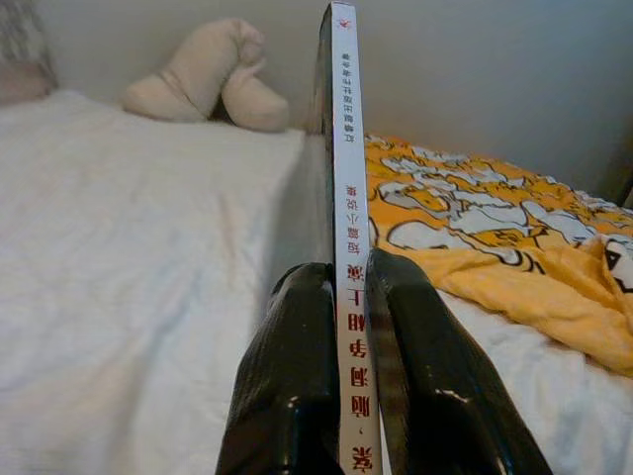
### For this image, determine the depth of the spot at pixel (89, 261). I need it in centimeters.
Approximately 41.0 centimeters.

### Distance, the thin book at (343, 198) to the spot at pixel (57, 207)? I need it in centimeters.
53.0 centimeters

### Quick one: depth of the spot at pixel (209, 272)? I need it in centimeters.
It's roughly 42.8 centimeters from the lens.

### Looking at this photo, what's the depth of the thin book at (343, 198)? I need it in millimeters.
Maybe 103 millimeters.

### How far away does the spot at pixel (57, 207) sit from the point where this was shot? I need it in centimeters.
The spot at pixel (57, 207) sits about 51.2 centimeters away.

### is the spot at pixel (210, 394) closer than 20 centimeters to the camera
No.

